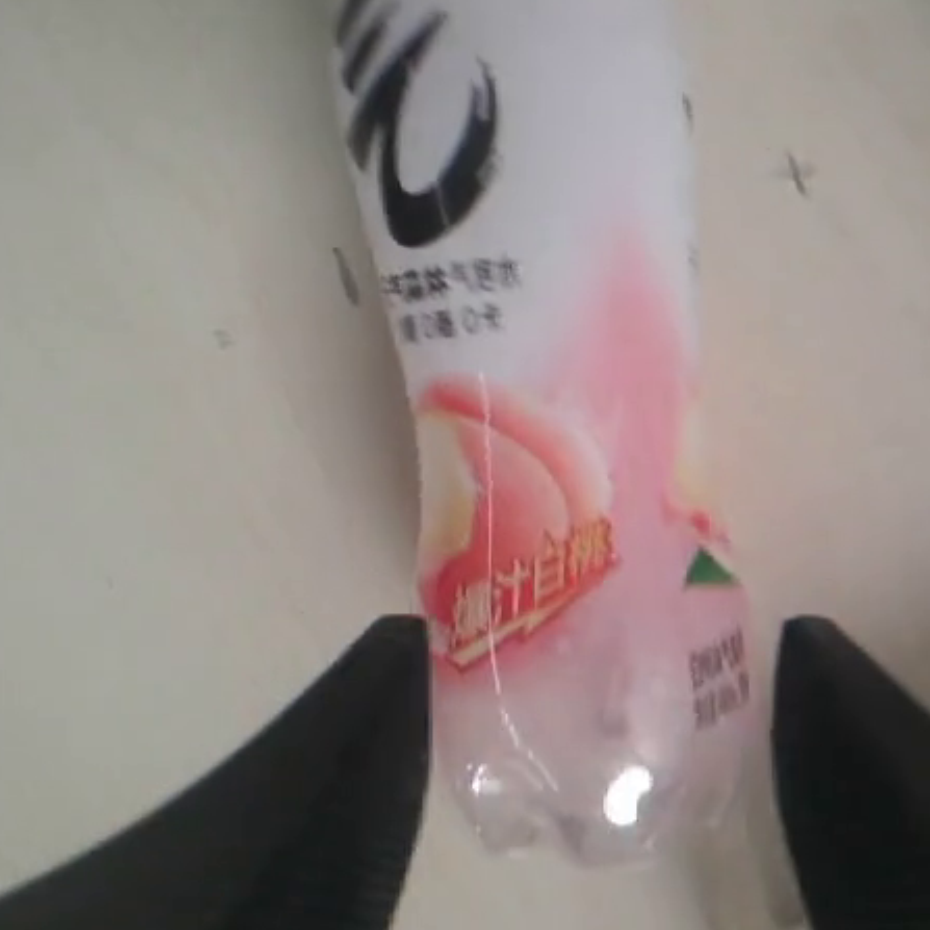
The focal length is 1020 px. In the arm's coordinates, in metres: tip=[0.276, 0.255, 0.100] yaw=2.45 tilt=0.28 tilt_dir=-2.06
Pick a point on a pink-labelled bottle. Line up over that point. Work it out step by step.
Pink-labelled bottle: at (539, 471)
Going straight down, the gripper lands at: (610, 564)
Offset right in the picture ≈ -0.013 m
Offset up in the picture ≈ 0.015 m
Picture right, in the arm's axes = (cos(yaw), sin(yaw)) = (cos(2.45), sin(2.45)) = (-0.770, 0.638)
Picture up, in the arm's axes = (-sin(yaw), cos(yaw)) = (-0.638, -0.770)
Move = offset right × picture right + offset up × picture up = -0.013 × (-0.770, 0.638) + 0.015 × (-0.638, -0.770) = (0.000, -0.020) m
New position = tip + move = (0.276, 0.255) + (0.000, -0.020) = (0.276, 0.235) m
Length of the move = √(0.000² + (-0.020)²) = 0.02000 m
Lined up before moving (within 0.02 m)? 0.02000 ≥ 0.02, so no
